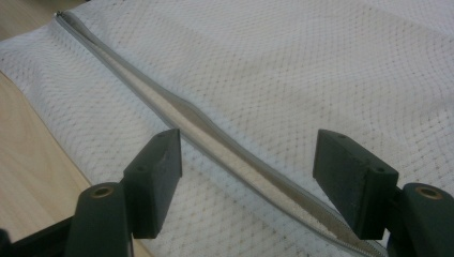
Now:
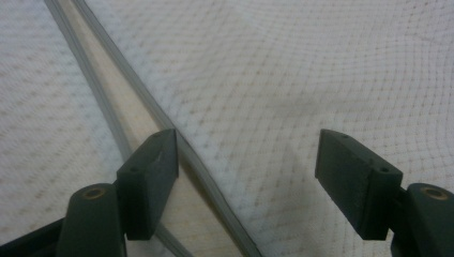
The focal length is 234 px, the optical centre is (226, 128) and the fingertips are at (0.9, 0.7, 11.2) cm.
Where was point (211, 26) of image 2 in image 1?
[187, 45]
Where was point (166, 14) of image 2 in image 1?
[160, 46]
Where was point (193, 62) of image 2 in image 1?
[181, 64]
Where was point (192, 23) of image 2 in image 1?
[176, 46]
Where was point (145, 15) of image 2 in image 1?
[148, 49]
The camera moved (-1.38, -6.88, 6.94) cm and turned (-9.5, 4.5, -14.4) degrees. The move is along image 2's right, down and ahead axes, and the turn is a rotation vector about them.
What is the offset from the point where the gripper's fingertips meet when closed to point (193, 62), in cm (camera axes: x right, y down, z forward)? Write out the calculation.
Match in image 1: (181, 64)
Lens distortion: small
Without the rotation = (181, 64) rotated by (9.5, -4.5, 14.4) degrees = (182, 6)
Disparity in y = 6 - 62 = -56 px
Pixels from centre = 6 - 128 = -122 px
Depth = (focal length * move down - pixels from centre * move ahead) / disparity = (234 * (-6.88) - (-122) * 6.94) / (-56) = (-1609.92 - (-846.68)) / (-56) = -763.24 / (-56) = 13.6 cm
Right of the camera = (x - centre x) * depth / focal length = (193 - 226) * 13.6 / 234 = -1.9 cm
Down from the camera = (y - centre y) * depth / focal length = (62 - 128) * 13.6 / 234 = -3.8 cm
Offset = (right, down, depth) - fingertips = (-1.9, -3.8, 13.6) - (0.9, 0.7, 11.2) = (-2.8, -4.5, 2.4) cm
Between the fingers? no
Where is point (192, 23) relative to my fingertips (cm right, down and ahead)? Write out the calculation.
Match in image 1: (176, 46)
Lens distortion: small
Without the rotation = (176, 46) rotated by (9.5, -4.5, 14.4) degrees = (181, -16)
Disparity in y = -16 - 23 = -39 px
Pixels from centre = -16 - 128 = -144 px
Depth = (focal length * move down - pixels from centre * move ahead) / disparity = (234 * (-6.88) - (-144) * 6.94) / (-39) = (-1609.92 - (-999.36)) / (-39) = -610.56 / (-39) = 15.7 cm
Right of the camera = (x - centre x) * depth / focal length = (192 - 226) * 15.7 / 234 = -2.3 cm
Down from the camera = (y - centre y) * depth / focal length = (23 - 128) * 15.7 / 234 = -7.0 cm
Offset = (right, down, depth) - fingertips = (-2.3, -7.0, 15.7) - (0.9, 0.7, 11.2) = (-3.2, -7.7, 4.5) cm
Between the fingers? no
